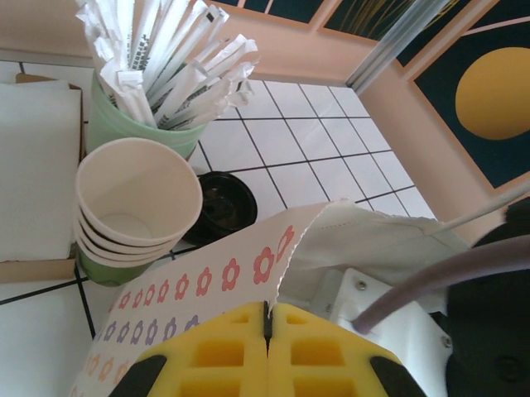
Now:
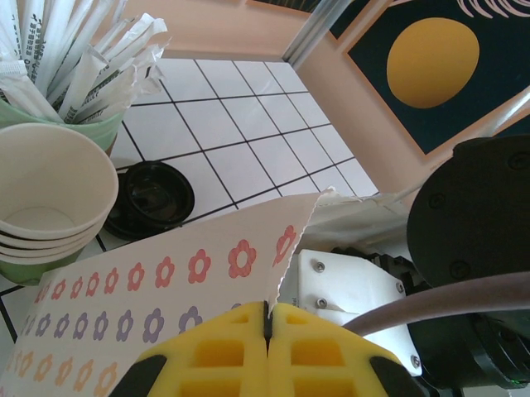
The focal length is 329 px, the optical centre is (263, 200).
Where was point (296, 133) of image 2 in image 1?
[356, 157]
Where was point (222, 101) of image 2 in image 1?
[286, 121]
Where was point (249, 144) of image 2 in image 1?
[310, 164]
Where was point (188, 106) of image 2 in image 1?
[255, 123]
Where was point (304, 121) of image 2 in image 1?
[364, 145]
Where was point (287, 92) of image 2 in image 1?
[349, 116]
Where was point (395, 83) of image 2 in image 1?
[464, 113]
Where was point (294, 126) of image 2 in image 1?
[354, 150]
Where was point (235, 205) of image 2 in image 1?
hidden
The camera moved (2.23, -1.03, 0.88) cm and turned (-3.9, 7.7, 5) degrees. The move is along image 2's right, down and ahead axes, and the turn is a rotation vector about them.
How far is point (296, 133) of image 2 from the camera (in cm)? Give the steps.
In image 1: (356, 157)
Lens distortion: small
Without the rotation = (356, 157) rotated by (3.9, -7.7, -5) degrees = (306, 130)
Shift in x = 306 − 296 = 10 px
Pixels from centre = 306 − 263 = 43 px
Depth = (focal length × move right − pixels from centre × move ahead) / shift = (329 × 2.23 − 43 × 0.88) / 10 = (733.67 − 37.84) / 10 = 695.83 / 10 = 69.6 cm
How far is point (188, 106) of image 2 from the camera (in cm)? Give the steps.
In image 1: (255, 123)
Lens distortion: small
Without the rotation = (255, 123) rotated by (3.9, -7.7, -5) degrees = (202, 101)
Shift in x = 202 − 188 = 14 px
Pixels from centre = 202 − 263 = -61 px
Depth = (focal length × move right − pixels from centre × move ahead) / shift = (329 × 2.23 − (-61) × 0.88) / 14 = (733.67 − (-53.68)) / 14 = 787.35 / 14 = 56.2 cm
